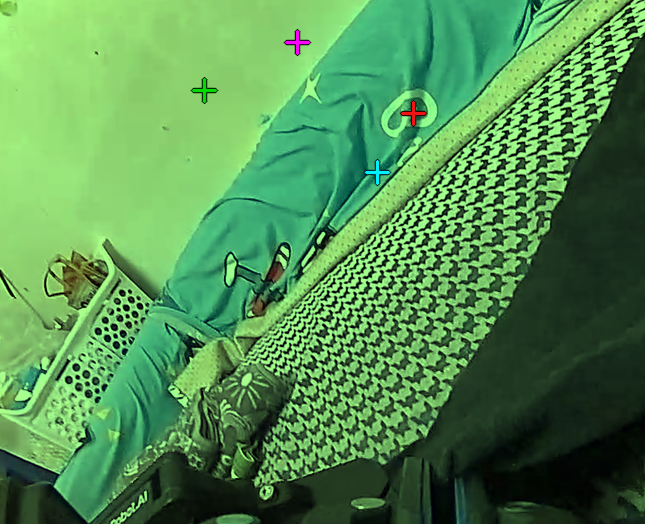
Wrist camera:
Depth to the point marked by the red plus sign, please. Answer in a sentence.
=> The camera sees the point marked by the red plus sign at a depth of 26.4 inches.
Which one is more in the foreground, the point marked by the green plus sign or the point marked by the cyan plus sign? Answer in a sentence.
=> Looking at the point marked by the green plus sign and the point marked by the cyan plus sign, what sits nearer the lens is the point marked by the cyan plus sign.
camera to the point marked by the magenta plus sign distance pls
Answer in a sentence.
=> As far as I can tell, the point marked by the magenta plus sign is 30.9 inches from the camera.
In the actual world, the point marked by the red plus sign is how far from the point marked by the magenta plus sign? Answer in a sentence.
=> The distance from the point marked by the red plus sign to the point marked by the magenta plus sign is 8.7 inches.
